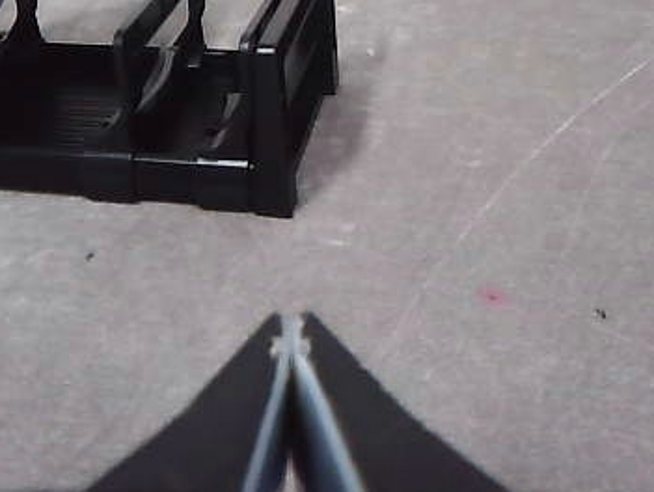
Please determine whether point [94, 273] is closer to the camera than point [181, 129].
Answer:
yes
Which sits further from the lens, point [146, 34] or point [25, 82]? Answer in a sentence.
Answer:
Point [25, 82] is further.
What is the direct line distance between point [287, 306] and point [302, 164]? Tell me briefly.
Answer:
Somewhere around 3.6 inches.
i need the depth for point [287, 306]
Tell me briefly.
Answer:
About 12.3 inches.
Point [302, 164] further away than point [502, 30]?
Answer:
no
